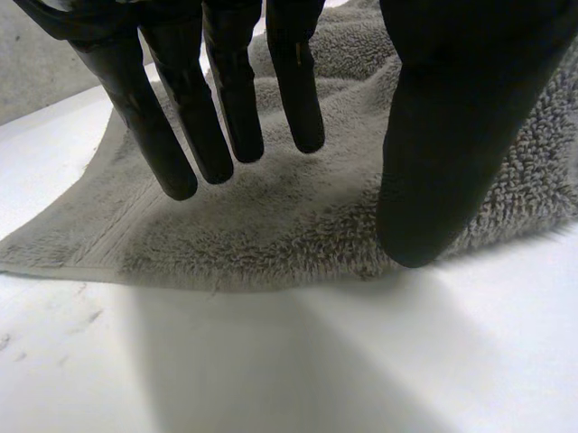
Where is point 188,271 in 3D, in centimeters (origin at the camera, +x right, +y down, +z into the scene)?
(-4.2, 2.1, 14.5)

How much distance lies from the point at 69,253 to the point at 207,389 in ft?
0.376

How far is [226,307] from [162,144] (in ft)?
0.202

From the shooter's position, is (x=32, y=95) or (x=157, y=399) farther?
(x=32, y=95)

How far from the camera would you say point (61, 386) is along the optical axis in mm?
120

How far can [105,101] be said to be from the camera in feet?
1.650

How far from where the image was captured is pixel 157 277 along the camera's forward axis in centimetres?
15.0

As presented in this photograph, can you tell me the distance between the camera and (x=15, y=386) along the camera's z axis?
124 mm

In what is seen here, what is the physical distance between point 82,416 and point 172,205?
102 mm

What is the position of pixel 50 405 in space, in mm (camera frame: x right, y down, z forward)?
(-79, 61, 115)

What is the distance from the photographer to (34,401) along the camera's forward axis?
0.386 feet

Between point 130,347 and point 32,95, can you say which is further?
point 32,95

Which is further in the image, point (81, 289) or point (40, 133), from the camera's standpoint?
point (40, 133)

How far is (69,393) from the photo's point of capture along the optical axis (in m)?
0.117

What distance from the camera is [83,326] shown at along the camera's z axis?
0.139m

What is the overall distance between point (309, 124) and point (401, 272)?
0.074 m

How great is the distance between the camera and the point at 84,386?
0.388ft

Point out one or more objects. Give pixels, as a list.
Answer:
- towel (298, 217)
